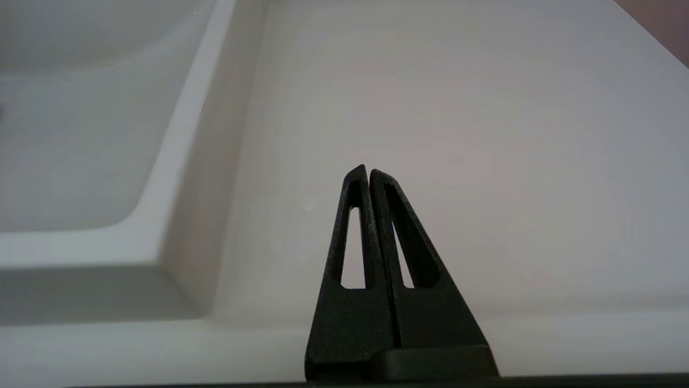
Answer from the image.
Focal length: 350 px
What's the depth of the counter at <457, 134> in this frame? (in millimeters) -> 274 mm.
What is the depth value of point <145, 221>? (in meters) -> 0.147 m.
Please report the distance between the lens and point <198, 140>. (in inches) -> 7.1 in.
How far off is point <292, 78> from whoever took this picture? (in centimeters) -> 32.1 cm.
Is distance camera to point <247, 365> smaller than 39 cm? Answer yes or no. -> Yes.
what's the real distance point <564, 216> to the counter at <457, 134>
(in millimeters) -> 96 mm.
